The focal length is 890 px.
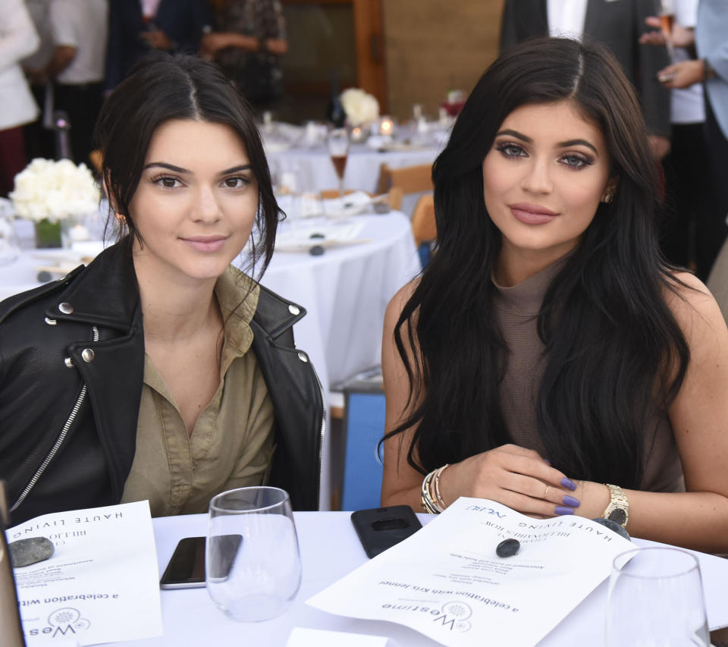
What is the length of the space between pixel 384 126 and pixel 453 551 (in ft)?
15.0

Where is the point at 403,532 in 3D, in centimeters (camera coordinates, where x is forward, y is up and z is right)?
(122, -29, 5)

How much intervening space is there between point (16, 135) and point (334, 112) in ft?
6.82

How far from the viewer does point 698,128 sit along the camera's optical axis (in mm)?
4293

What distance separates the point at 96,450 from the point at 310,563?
0.60 m

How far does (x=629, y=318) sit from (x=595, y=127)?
13.8 inches

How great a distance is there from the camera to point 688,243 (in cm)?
477

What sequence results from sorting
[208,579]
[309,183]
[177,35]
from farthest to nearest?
1. [177,35]
2. [309,183]
3. [208,579]

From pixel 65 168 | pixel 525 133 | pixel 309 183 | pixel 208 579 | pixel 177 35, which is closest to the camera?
pixel 208 579

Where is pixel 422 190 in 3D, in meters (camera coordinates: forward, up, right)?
(4.09, 0.61, 0.27)

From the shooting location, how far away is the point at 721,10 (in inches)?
132

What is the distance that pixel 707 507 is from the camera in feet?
5.01

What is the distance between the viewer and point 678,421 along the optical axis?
159 cm

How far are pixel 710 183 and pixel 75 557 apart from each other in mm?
3652

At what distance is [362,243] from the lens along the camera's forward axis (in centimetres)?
295

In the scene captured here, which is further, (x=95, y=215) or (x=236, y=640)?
(x=95, y=215)

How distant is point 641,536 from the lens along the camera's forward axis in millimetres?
1494

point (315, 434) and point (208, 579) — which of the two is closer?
point (208, 579)

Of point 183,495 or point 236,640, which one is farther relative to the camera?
point 183,495

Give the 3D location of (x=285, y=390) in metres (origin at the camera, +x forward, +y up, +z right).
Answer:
(1.79, -0.13, -0.16)

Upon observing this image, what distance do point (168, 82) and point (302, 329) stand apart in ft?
3.67

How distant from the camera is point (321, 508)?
2516 mm

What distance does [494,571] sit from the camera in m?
1.07
